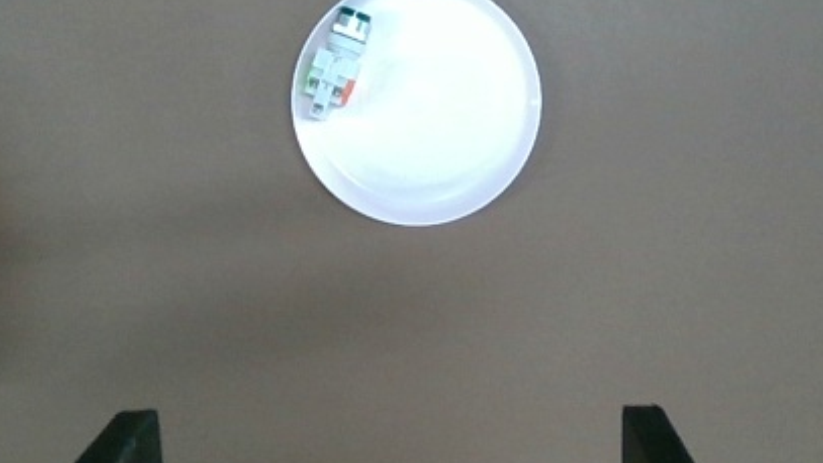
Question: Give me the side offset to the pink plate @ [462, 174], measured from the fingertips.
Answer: 1.1 inches right.

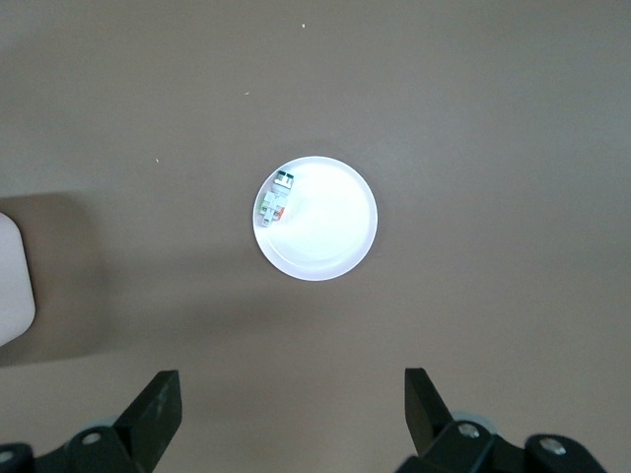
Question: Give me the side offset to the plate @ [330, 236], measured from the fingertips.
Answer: 1.4 inches right.

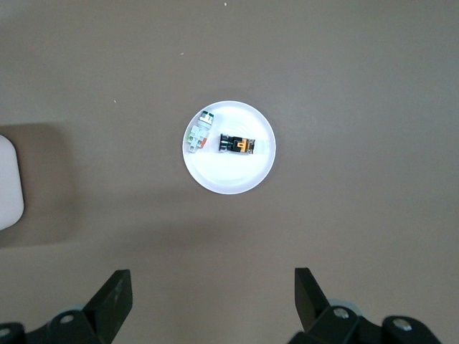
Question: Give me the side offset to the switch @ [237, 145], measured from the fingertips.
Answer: 1.0 inches right.

